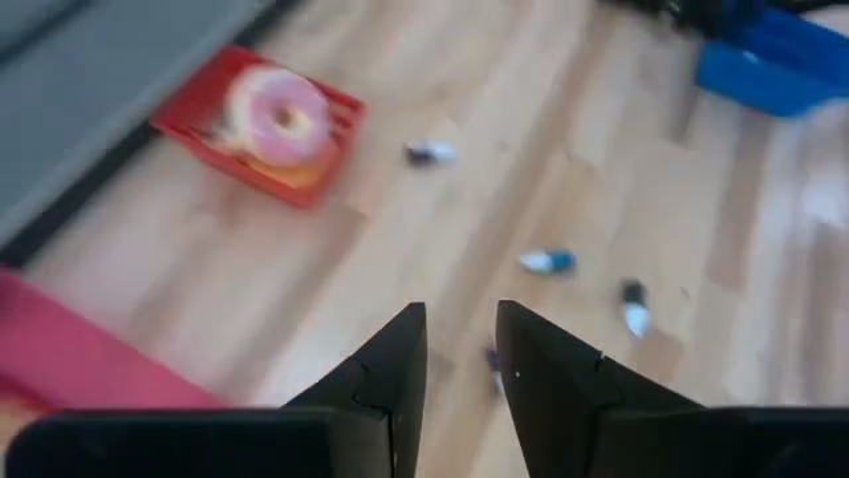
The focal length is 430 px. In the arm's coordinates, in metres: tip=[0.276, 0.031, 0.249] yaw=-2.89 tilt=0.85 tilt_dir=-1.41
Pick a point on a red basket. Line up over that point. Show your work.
Red basket: pixel (187, 113)
Spot straight below the gripper: (410, 424)
Error right in the image ≈ -0.208 m
Error up in the image ≈ 0.251 m
Image right, in the arm's axes = (cos(yaw), sin(yaw)) = (cos(-2.89), sin(-2.89)) = (-0.969, -0.249)
Image up, in the arm's axes = (-sin(yaw), cos(yaw)) = (0.249, -0.969)
Move = error right · image right + error up · image up = -0.208 · (-0.969, -0.249) + 0.251 · (0.249, -0.969) = (0.264, -0.191) m
Goal = tip + move = (0.276, 0.031) + (0.264, -0.191) = (0.540, -0.160) m
Distance to move = √(0.264² + (-0.191)²) = 0.326 m
Lined up before the move (within 0.02 m)? 0.326 ≥ 0.02, so no
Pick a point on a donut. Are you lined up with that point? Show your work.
Donut: pixel (279, 117)
Spot straight below the gripper: (410, 424)
Error right in the image ≈ -0.119 m
Error up in the image ≈ 0.230 m
Image right, in the arm's axes = (cos(yaw), sin(yaw)) = (cos(-2.89), sin(-2.89)) = (-0.969, -0.249)
Image up, in the arm's axes = (-sin(yaw), cos(yaw)) = (0.249, -0.969)
Move = error right · image right + error up · image up = -0.119 · (-0.969, -0.249) + 0.230 · (0.249, -0.969) = (0.173, -0.193) m
Goal = tip + move = (0.276, 0.031) + (0.173, -0.193) = (0.449, -0.162) m
Distance to move = √(0.173² + (-0.193)²) = 0.259 m
Lined up (within 0.02 m)? 0.259 ≥ 0.02, so no
